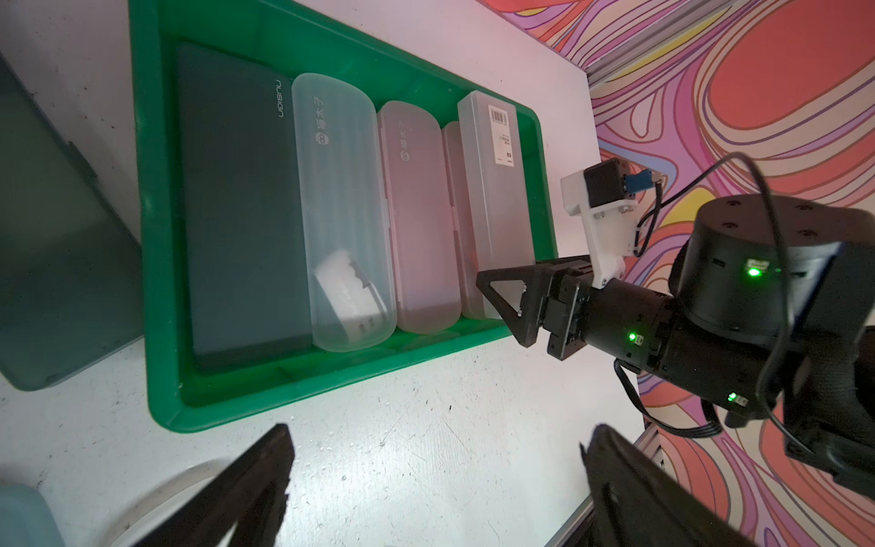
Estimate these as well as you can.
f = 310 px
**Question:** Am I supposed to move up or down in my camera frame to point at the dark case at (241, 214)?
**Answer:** Up.

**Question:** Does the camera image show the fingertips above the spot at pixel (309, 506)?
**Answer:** Yep.

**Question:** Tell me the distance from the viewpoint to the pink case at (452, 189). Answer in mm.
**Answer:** 337 mm.

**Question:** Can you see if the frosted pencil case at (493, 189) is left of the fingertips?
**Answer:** Nope.

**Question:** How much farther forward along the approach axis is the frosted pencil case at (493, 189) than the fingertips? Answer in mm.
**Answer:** 263 mm.

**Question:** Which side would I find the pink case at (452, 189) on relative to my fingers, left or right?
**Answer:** Right.

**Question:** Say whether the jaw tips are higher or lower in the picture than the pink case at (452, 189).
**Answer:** Lower.

